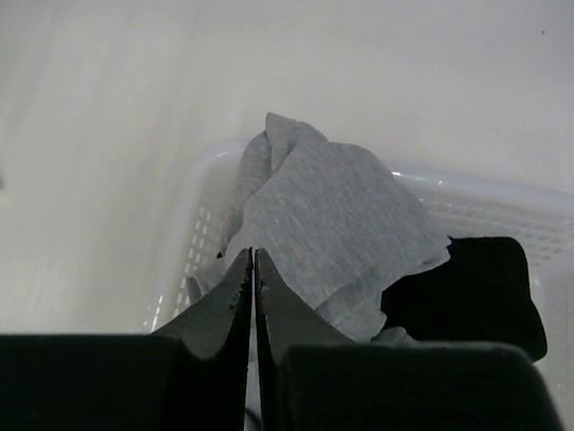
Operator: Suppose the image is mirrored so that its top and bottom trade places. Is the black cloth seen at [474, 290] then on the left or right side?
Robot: right
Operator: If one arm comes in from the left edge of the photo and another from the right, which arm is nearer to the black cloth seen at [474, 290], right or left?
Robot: right
